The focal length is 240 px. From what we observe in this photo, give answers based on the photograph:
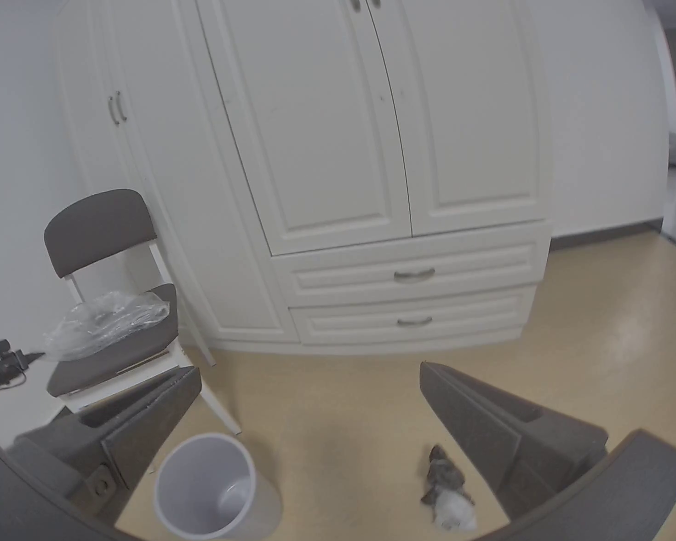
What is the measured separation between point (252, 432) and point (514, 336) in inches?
36.63

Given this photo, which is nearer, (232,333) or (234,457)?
(234,457)

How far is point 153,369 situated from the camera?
43.6cm

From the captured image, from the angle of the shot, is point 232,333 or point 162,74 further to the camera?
point 232,333

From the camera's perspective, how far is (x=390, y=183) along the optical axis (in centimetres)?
54.5

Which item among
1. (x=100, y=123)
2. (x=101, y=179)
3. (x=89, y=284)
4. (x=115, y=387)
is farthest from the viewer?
(x=89, y=284)

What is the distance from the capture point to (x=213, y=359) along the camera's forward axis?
90.6 centimetres

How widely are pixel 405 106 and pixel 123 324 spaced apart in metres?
0.827

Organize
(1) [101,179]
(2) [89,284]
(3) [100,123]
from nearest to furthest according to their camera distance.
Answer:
1. (3) [100,123]
2. (1) [101,179]
3. (2) [89,284]

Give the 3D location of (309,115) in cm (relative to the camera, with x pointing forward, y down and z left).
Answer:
(47.8, -35.3, 5.7)

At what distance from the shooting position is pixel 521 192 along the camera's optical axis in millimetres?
509

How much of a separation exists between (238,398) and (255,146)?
824 millimetres

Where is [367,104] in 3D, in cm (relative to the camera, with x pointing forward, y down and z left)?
(45.5, -36.2, -7.4)

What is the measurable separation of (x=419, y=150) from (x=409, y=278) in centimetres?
32.7

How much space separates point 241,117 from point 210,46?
214mm

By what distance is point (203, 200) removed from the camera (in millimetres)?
614

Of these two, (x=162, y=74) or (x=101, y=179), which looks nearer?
(x=162, y=74)

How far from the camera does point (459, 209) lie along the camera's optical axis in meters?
0.556

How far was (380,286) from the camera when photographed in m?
0.676

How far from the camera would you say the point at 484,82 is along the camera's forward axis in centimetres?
39.5

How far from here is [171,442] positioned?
0.593 metres

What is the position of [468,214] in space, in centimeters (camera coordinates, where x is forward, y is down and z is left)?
(55.7, -13.5, -33.1)

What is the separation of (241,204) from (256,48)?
40.8cm
